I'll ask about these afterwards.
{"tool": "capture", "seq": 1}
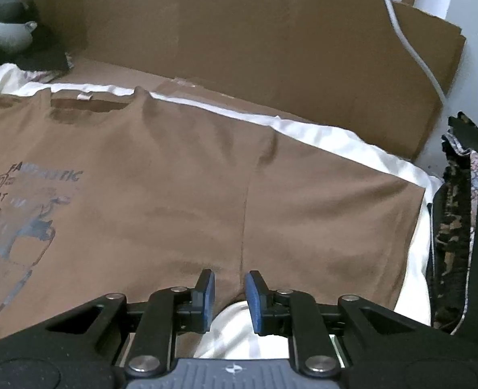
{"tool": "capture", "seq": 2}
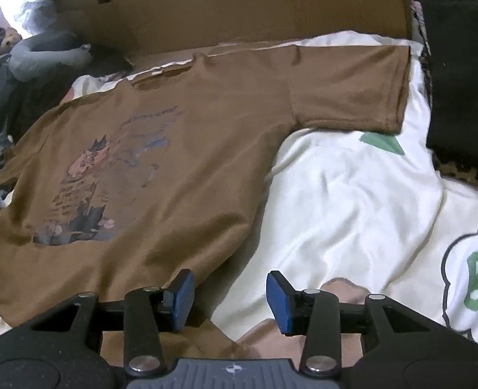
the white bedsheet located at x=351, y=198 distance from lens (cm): 27
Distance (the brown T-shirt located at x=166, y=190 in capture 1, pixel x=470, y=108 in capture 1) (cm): 40
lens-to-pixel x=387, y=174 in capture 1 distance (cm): 32
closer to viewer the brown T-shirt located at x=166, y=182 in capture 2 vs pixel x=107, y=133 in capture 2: brown T-shirt located at x=166, y=182 in capture 2
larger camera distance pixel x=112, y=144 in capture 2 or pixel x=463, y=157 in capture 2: pixel x=112, y=144 in capture 2
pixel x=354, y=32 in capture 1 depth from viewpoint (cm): 33
